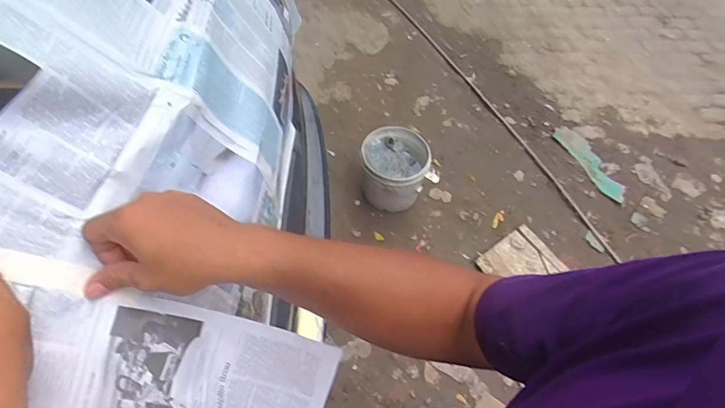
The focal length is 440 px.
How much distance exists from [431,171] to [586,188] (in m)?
0.673

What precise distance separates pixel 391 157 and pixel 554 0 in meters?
1.593

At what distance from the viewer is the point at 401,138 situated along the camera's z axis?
167.4cm

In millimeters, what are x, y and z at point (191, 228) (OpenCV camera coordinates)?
(-139, 20, 355)

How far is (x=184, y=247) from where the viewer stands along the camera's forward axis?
353 mm

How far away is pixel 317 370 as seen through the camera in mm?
445

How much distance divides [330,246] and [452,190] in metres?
1.476

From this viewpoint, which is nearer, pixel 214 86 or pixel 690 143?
pixel 214 86

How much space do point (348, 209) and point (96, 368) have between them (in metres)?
1.401

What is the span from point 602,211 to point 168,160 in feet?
6.012

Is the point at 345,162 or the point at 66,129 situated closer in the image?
the point at 66,129

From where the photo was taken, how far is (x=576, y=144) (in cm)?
200.6

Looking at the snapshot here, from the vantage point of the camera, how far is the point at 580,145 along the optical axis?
6.565ft

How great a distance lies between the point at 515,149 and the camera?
6.412 ft

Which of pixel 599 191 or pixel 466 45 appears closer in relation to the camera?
pixel 599 191

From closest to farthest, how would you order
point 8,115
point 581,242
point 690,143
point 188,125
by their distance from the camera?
point 8,115
point 188,125
point 581,242
point 690,143

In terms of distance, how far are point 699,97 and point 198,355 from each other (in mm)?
2657

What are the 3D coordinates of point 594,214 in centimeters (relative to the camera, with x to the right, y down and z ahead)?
(95.2, 4.2, 179.0)

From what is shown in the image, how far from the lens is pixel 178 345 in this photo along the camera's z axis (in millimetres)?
402

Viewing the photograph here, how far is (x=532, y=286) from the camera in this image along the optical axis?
1.209 ft

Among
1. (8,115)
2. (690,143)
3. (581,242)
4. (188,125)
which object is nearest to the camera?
(8,115)

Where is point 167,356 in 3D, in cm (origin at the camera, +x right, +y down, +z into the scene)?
(-17.6, 13.7, 39.3)

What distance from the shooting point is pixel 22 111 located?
354mm
